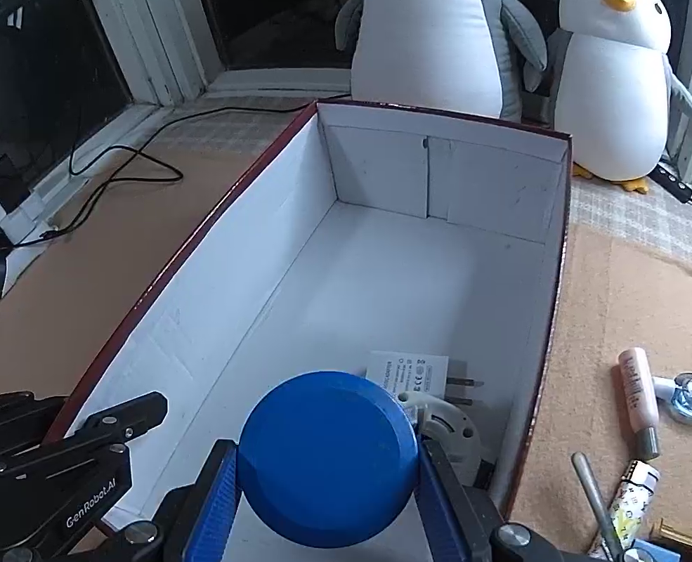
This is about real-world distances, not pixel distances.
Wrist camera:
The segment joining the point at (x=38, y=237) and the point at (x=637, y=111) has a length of 65 centimetres.
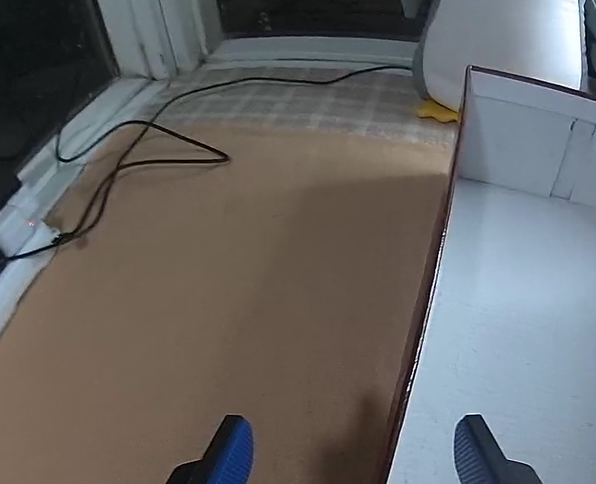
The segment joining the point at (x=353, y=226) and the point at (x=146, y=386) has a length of 19 centimetres.
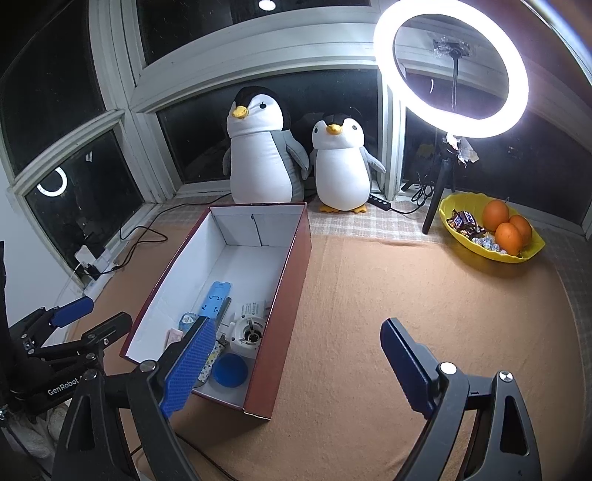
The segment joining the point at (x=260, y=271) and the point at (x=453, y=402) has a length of 39 centimetres.
